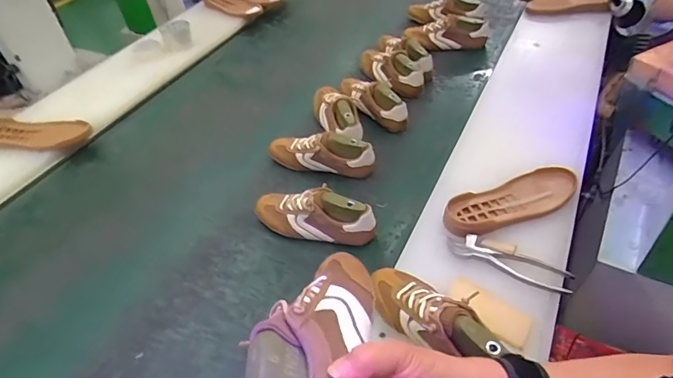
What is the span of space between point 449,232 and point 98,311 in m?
0.622

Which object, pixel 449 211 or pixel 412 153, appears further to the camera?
pixel 412 153

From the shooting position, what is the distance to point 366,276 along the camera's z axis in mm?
449

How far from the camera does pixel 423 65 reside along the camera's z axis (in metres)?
1.195

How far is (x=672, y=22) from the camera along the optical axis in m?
1.117

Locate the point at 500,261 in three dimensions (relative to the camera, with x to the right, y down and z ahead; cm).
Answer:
(26.4, 11.7, 72.1)

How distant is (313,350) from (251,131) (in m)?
0.889

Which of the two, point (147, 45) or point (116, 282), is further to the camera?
point (147, 45)

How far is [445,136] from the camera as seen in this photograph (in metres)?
1.087

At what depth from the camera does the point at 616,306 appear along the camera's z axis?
827 mm

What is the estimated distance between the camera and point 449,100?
3.780 ft

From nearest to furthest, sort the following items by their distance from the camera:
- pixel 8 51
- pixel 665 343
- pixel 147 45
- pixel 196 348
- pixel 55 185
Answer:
pixel 196 348 → pixel 665 343 → pixel 55 185 → pixel 8 51 → pixel 147 45

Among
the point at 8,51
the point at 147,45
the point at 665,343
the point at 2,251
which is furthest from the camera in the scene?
the point at 147,45

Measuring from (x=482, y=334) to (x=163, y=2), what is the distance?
5.965 ft

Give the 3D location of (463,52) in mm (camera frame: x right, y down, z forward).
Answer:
(377, -406, 1327)

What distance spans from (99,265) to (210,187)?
0.272 metres

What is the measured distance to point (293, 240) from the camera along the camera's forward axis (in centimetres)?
86.5

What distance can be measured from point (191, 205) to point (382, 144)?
0.452m

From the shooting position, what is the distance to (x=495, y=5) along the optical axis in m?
1.498

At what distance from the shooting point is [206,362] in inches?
27.65

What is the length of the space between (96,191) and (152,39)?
24.89 inches

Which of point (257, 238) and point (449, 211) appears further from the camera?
point (257, 238)

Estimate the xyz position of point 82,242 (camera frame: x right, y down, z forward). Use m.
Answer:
(-0.501, 0.106, 0.881)
